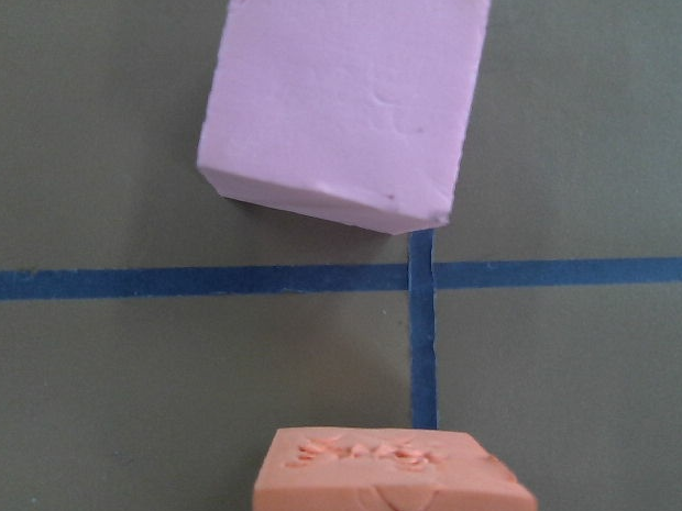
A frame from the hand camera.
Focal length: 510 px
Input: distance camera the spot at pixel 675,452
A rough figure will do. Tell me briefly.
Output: It's 0.20 meters away.
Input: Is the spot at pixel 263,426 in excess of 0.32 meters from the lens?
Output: No.
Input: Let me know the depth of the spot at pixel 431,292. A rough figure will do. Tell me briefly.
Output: 0.19 meters from the camera.
